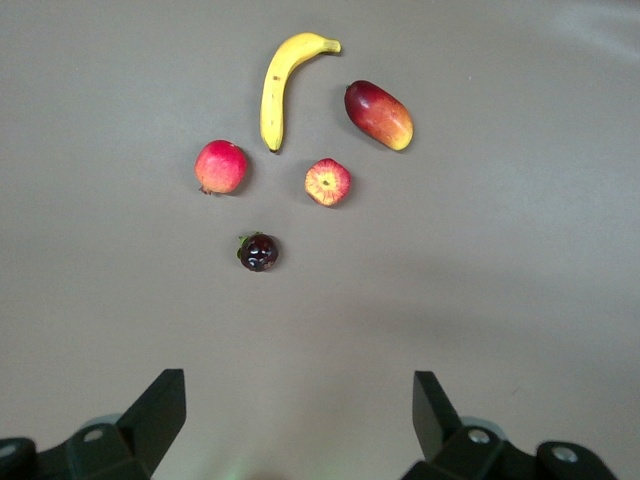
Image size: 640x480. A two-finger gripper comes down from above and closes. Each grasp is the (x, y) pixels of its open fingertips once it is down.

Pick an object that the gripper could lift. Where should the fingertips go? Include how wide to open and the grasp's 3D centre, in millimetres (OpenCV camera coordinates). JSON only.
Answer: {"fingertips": [[245, 232], [274, 270]], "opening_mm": 79, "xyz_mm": [-103, 12, 631]}

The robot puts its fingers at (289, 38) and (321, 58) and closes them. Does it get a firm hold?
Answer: No

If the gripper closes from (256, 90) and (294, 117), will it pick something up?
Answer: Yes

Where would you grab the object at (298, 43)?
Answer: [[263, 72], [294, 92]]

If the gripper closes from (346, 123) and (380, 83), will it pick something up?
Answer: Yes

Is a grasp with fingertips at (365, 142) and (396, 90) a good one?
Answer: Yes

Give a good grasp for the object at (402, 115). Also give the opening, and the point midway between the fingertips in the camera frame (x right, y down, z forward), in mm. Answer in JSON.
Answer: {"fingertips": [[363, 139], [393, 90]], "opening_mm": 86, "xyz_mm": [84, -197, 590]}

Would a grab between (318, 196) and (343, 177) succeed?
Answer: No

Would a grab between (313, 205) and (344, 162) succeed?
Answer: Yes

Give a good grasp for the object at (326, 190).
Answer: [[305, 200], [350, 165]]

